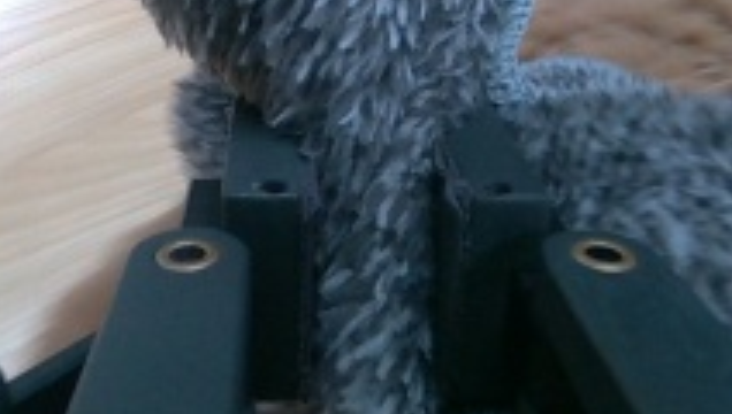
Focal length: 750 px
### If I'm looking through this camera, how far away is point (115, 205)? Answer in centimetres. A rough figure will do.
24

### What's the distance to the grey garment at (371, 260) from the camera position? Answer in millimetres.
95

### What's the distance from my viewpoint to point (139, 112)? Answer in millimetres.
260

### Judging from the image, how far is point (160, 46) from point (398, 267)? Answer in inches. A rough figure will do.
8

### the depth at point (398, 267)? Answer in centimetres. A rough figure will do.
9

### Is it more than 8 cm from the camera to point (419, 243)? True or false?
True

